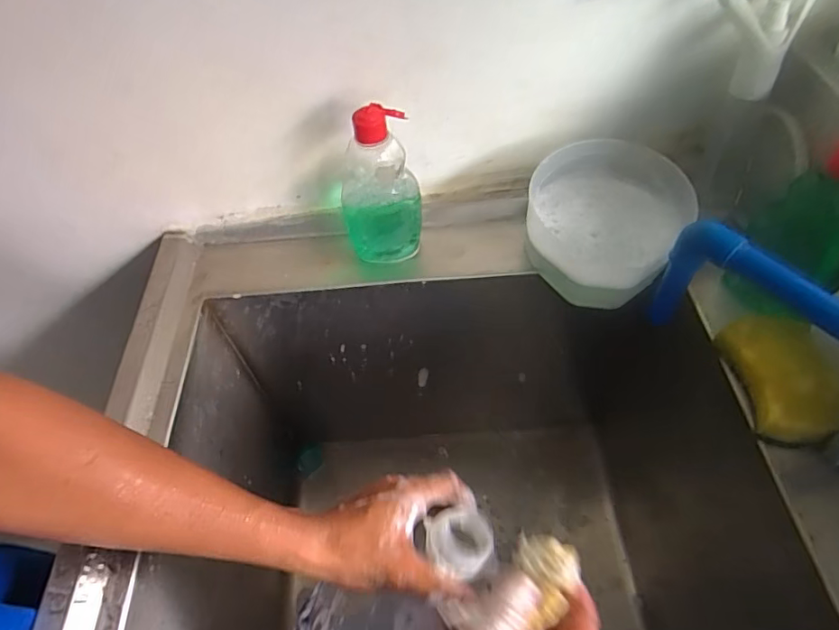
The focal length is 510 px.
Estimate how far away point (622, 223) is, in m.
0.453
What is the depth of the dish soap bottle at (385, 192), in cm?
46.5
